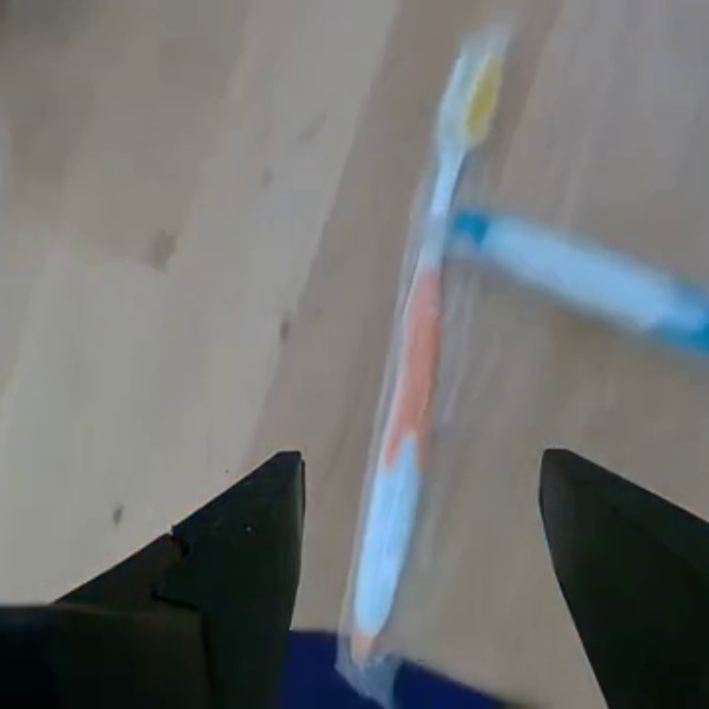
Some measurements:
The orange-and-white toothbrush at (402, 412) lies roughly 8.3 cm from the fingertips.
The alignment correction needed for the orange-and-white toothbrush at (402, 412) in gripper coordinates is 0.2 cm right and 2.5 cm down.
